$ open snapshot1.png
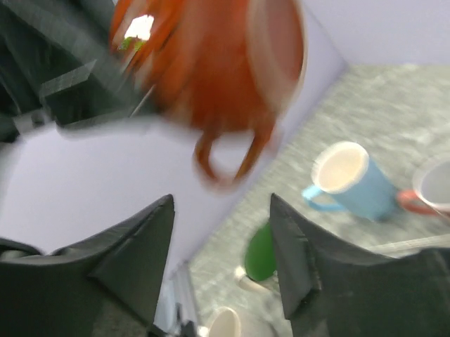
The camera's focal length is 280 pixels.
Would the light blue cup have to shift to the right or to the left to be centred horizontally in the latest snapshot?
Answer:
Left.
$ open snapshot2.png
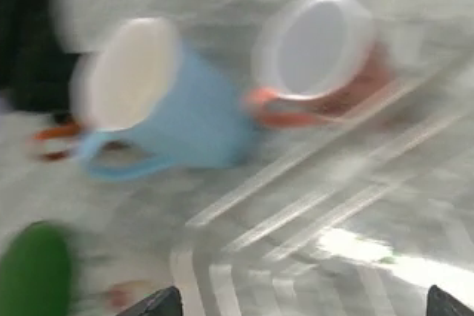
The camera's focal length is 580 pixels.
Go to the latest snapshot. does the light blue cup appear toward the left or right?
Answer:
Left.
